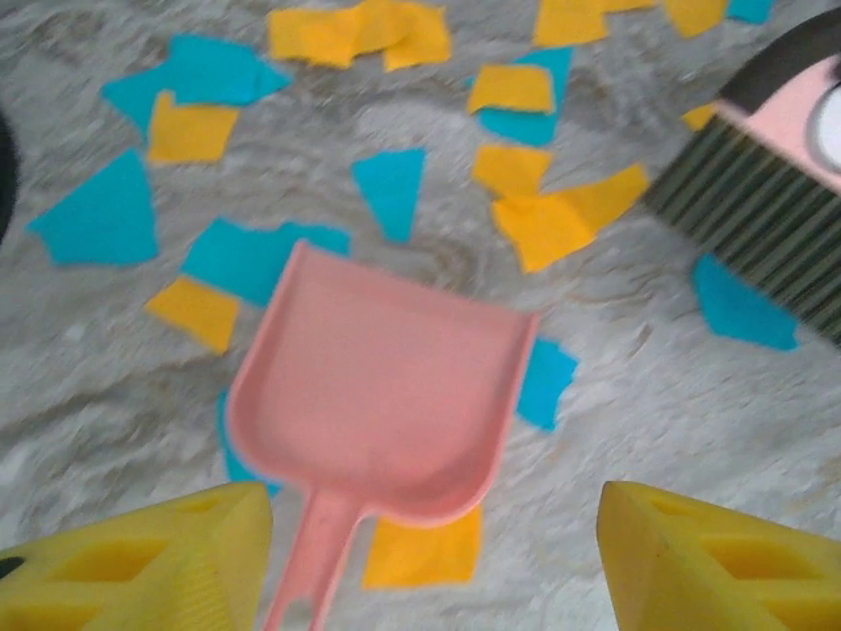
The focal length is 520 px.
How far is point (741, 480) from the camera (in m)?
0.273
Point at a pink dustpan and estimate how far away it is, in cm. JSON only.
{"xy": [375, 391], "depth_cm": 28.5}
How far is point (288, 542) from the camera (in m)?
0.265
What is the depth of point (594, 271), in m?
0.306
